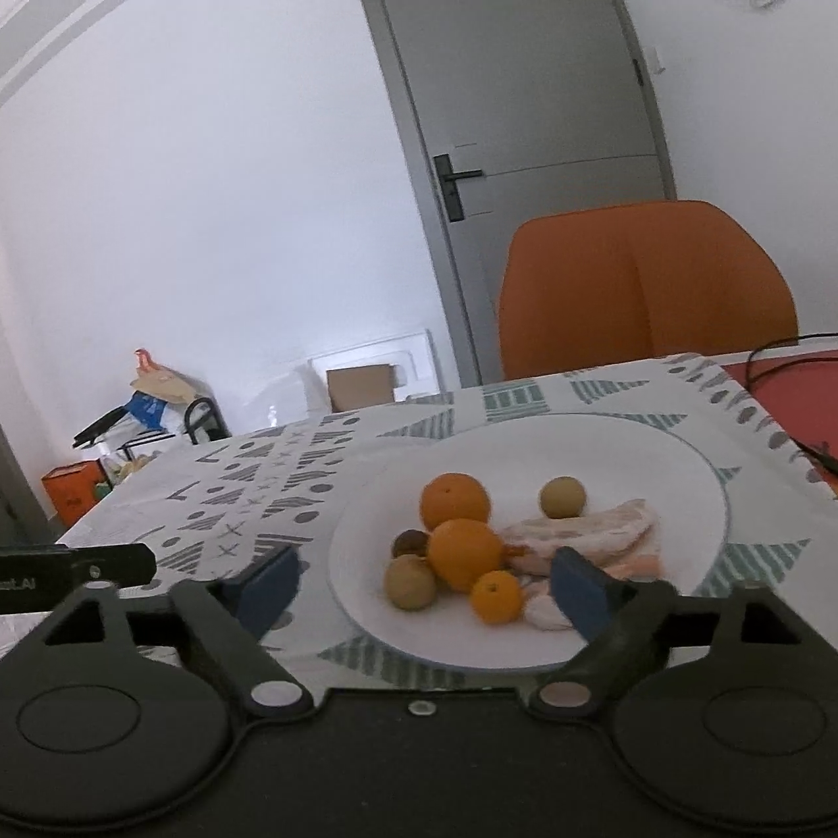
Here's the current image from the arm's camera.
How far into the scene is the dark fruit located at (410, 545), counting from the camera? About 25.9 centimetres from the camera.
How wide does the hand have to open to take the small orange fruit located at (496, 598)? I'd estimate 2.5 centimetres.
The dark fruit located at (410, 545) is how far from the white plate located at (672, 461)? Around 15.3 centimetres, point to point.
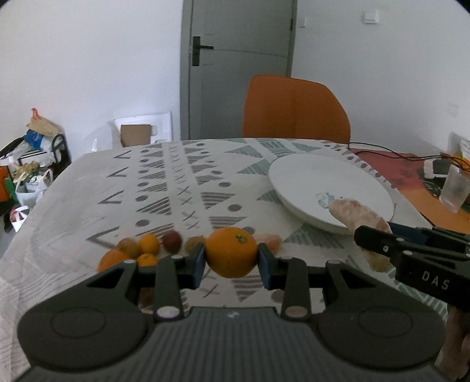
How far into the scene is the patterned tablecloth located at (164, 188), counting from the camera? About 32.2 centimetres from the camera.
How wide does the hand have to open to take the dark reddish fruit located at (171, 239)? I'd estimate 2.4 centimetres.
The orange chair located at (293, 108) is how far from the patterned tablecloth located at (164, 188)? Around 66.8 centimetres, point to point.
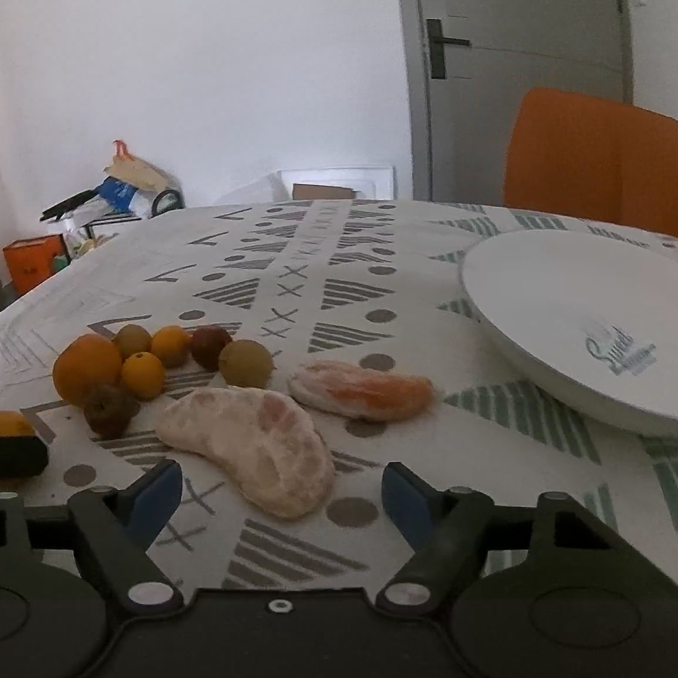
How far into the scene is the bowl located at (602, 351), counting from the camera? About 20.3 centimetres from the camera.
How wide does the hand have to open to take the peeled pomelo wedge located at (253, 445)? I'd estimate 4.1 centimetres.
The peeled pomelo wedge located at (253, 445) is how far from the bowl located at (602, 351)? Around 20.2 centimetres, point to point.
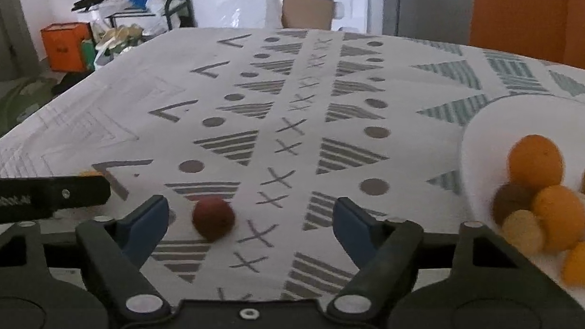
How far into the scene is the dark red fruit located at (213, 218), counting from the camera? About 19.1 centimetres from the camera.
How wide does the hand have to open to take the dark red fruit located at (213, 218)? I'd estimate 2.4 centimetres.
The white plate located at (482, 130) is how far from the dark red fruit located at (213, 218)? Around 17.7 centimetres, point to point.
